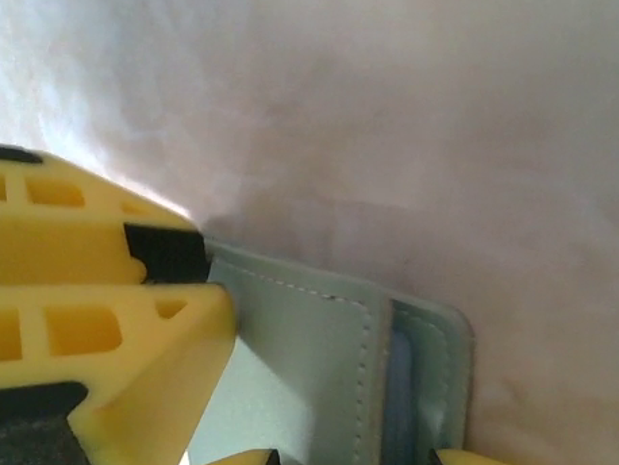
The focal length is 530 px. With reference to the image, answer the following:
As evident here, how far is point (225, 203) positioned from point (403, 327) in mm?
55

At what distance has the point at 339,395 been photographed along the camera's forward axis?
0.091 m

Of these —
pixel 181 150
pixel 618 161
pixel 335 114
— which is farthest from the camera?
pixel 181 150

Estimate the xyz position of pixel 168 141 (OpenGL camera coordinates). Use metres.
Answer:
(-0.034, 0.022, -0.135)

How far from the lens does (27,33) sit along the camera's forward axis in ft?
0.579

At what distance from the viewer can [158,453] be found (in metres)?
0.083

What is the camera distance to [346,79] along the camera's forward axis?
90mm

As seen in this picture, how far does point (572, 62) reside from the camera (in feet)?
0.208

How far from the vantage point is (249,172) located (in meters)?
0.115

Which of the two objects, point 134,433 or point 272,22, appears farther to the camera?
point 272,22

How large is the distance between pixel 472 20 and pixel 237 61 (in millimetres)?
52

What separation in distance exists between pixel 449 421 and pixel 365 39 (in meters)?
0.063

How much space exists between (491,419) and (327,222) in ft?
0.151

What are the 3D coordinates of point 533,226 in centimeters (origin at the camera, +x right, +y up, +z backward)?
(3.1, 0.1, -7.2)

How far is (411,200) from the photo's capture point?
0.283 feet

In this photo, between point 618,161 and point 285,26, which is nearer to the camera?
point 618,161

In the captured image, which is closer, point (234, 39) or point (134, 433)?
point (134, 433)

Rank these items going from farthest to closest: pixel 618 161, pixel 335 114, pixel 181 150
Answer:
pixel 181 150
pixel 335 114
pixel 618 161

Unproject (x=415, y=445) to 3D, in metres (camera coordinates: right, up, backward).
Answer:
(0.019, -0.038, -0.091)

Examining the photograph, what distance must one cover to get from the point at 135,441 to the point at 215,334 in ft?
0.081

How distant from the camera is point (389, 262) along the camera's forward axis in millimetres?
93

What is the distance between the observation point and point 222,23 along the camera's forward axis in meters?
0.109

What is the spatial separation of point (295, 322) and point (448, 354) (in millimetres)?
29
